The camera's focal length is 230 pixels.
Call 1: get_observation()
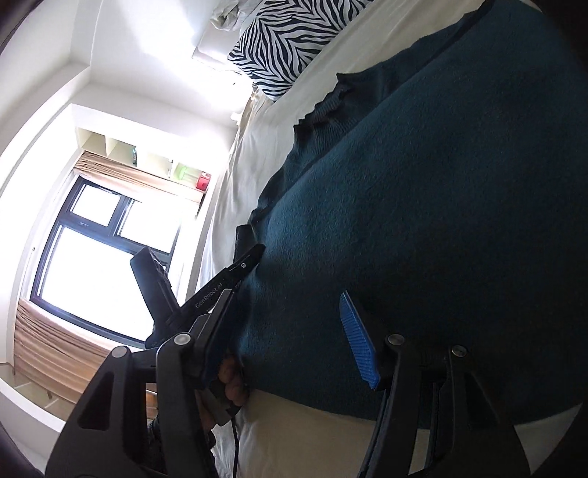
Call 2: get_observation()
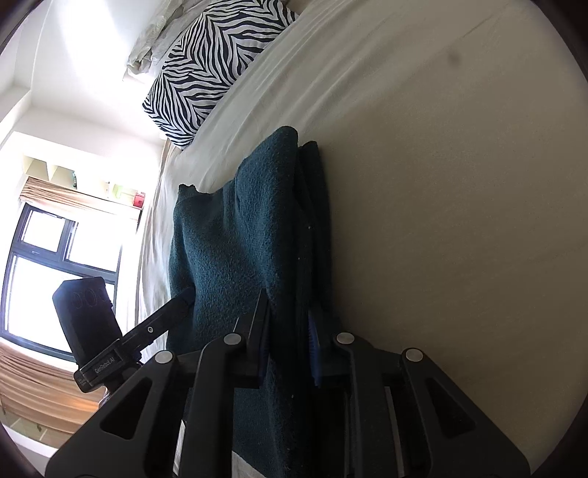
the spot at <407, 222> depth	0.11 m.
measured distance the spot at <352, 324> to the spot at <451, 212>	0.08 m.
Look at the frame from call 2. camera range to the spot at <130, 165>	1.67 m.
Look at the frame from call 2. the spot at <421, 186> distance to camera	0.10 m.
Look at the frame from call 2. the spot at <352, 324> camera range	0.12 m.
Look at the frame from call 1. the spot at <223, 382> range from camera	0.19 m.
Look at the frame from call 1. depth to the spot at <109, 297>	1.71 m.
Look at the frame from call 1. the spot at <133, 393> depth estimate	0.05 m.
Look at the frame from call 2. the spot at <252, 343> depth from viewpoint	0.08 m.
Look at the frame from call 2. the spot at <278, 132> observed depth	0.16 m.
